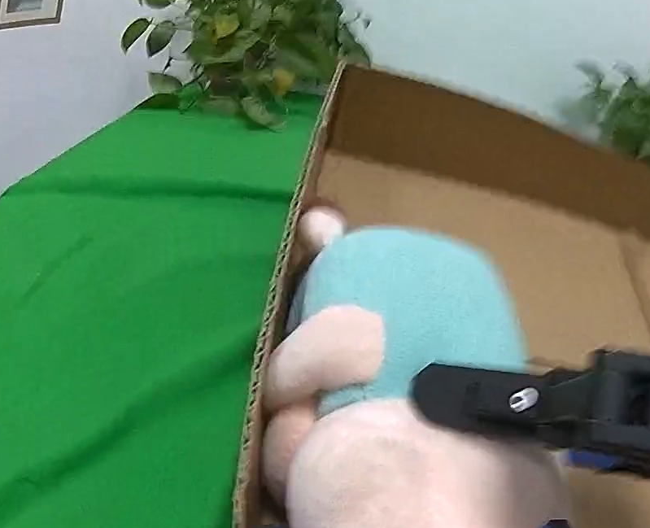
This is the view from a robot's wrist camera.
From the viewpoint of this photo, the open cardboard box near <574, 226> is 389 millimetres away.
Comparing the plush toy near <412, 478> with the green table near <5, 405>, the nearer to the camera is the plush toy.
Of pixel <458, 78> and pixel <444, 189>, the one with the larger depth is pixel <458, 78>.
